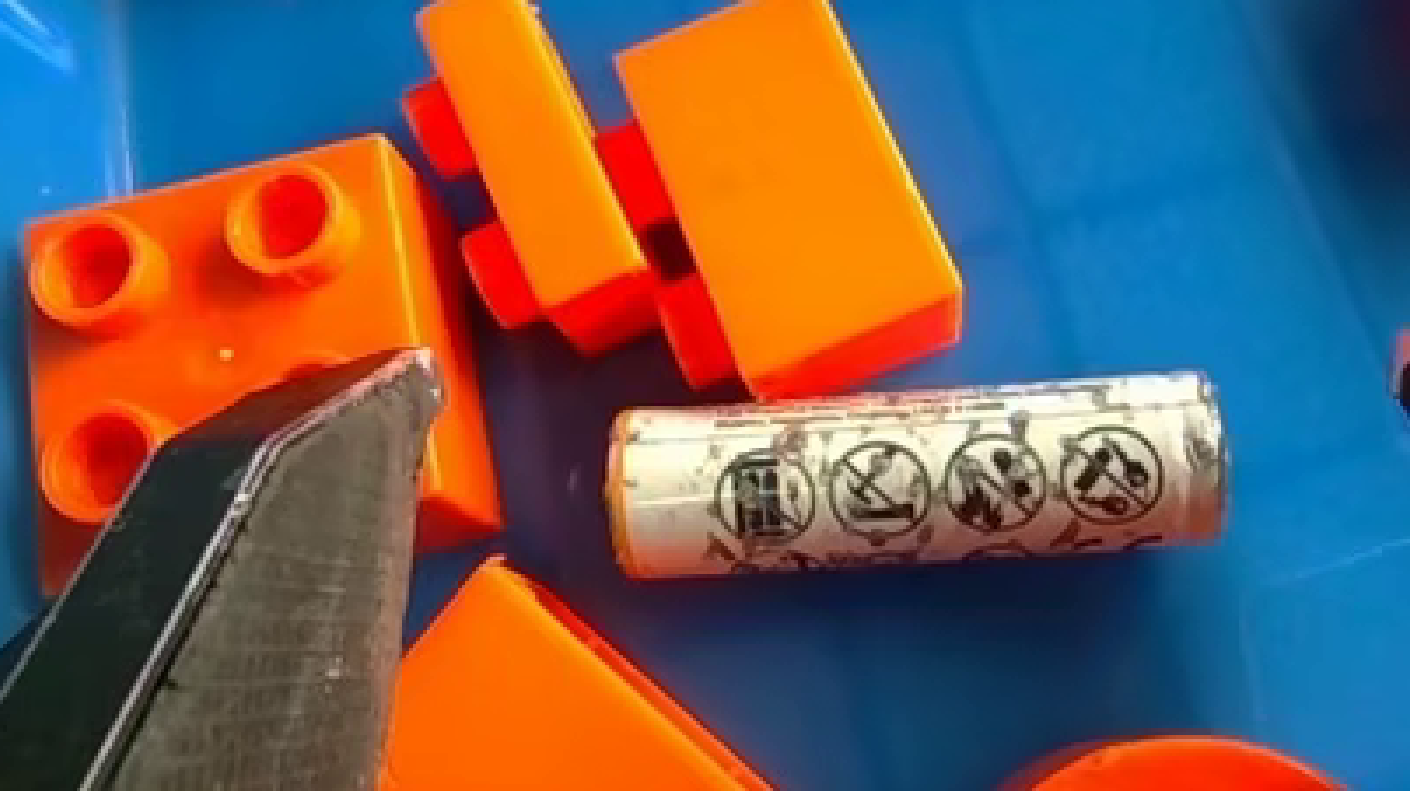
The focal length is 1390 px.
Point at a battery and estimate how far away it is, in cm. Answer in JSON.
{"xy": [1110, 460], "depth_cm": 10.4}
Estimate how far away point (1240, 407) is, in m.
0.116
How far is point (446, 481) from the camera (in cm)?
11.0
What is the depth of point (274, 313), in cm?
10.8
